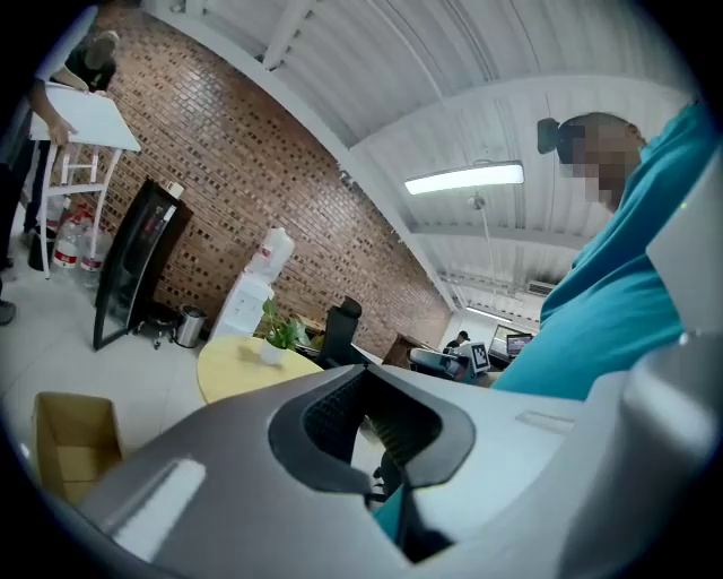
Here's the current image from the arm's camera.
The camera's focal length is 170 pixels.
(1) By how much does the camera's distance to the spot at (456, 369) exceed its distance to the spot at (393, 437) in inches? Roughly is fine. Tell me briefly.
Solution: Close to 9 inches.
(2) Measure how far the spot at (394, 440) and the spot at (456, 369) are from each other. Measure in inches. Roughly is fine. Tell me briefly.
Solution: About 12 inches.
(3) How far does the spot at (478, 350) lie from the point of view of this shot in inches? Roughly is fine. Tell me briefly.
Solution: Looks like 13 inches.
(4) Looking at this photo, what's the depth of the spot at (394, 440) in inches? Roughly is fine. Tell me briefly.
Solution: The depth is 3 inches.
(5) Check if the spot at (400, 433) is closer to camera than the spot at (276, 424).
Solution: no
